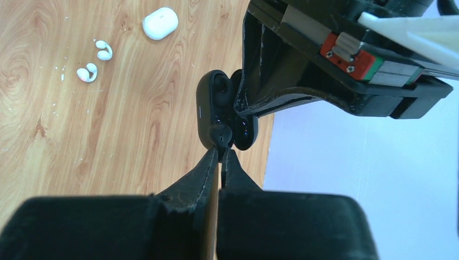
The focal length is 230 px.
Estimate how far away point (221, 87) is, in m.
0.18
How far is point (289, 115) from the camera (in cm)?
62.0
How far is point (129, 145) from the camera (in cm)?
37.9
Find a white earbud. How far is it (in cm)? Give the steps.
Location: (104, 55)
Edge pixels: (103, 40), (105, 60)
Size in the image = √((105 − 103)² + (60 − 40)²) = 20 px
True size ≈ 2.8 cm
Depth = focal length × true size ÷ size in the image = 230 × 2.8 ÷ 20 = 32.2 cm
